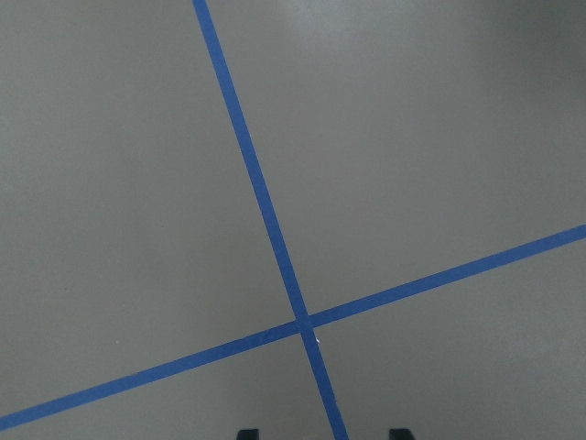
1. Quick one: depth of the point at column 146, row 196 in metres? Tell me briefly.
Depth: 0.327 metres.
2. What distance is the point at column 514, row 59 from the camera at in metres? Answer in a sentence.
Its depth is about 0.329 metres.
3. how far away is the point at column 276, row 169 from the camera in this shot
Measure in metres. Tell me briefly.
0.327 metres.
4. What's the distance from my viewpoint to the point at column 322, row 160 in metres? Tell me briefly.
0.327 metres from the camera.
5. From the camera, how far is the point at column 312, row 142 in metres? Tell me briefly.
Roughly 0.328 metres from the viewpoint.
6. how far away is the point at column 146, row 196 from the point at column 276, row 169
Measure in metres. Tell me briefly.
Looks like 0.101 metres.
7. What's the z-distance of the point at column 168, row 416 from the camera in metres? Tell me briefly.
About 0.323 metres.
